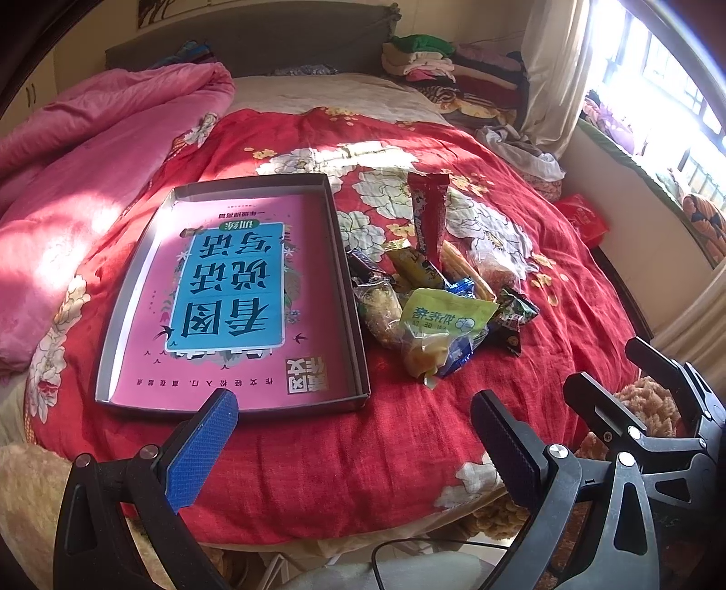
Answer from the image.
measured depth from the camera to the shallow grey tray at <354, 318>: 0.225 m.
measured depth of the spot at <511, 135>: 1.233 m.
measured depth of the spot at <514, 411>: 0.217 m.
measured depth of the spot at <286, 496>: 0.168 m.
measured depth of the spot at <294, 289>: 0.266 m.
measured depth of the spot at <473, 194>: 0.413 m.
